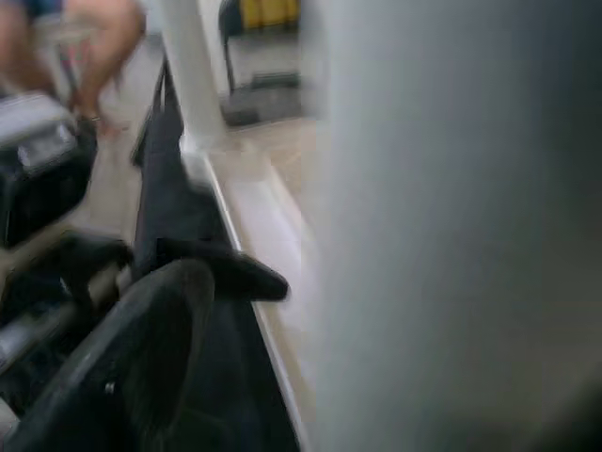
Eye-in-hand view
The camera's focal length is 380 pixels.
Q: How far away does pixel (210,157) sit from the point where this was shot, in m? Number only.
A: 0.405
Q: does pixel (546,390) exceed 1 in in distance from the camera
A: Yes.
